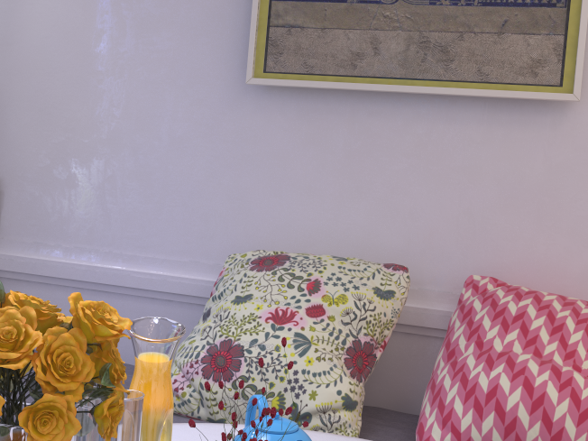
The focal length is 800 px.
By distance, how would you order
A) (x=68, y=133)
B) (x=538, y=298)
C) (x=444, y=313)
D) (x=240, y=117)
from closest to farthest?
(x=538, y=298)
(x=444, y=313)
(x=240, y=117)
(x=68, y=133)

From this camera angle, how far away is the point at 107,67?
8.70 feet

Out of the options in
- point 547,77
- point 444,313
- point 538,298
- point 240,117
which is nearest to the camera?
point 538,298

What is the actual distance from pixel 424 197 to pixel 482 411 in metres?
0.72

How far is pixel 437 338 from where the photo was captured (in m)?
2.35

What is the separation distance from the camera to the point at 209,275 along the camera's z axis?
2552 mm

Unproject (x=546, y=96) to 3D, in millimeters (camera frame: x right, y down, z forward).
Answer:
(694, -339, 2176)

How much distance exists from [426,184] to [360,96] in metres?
0.33

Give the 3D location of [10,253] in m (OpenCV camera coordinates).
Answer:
(-0.97, 0.11, 2.77)

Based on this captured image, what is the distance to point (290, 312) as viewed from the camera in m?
2.08

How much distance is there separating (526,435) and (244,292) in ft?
2.64

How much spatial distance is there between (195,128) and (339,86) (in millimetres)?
510

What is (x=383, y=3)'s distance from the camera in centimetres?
231

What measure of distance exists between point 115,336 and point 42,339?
0.26ft

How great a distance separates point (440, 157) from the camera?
7.65 ft

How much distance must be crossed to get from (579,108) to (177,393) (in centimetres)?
134

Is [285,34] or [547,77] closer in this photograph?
[547,77]

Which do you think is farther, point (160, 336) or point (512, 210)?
point (512, 210)

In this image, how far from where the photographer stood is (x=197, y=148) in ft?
8.41

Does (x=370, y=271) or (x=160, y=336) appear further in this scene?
(x=370, y=271)

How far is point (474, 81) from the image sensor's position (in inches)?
88.0

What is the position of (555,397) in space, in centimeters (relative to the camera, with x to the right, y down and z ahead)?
(59, 40, 179)

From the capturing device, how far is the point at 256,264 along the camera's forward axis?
227 centimetres
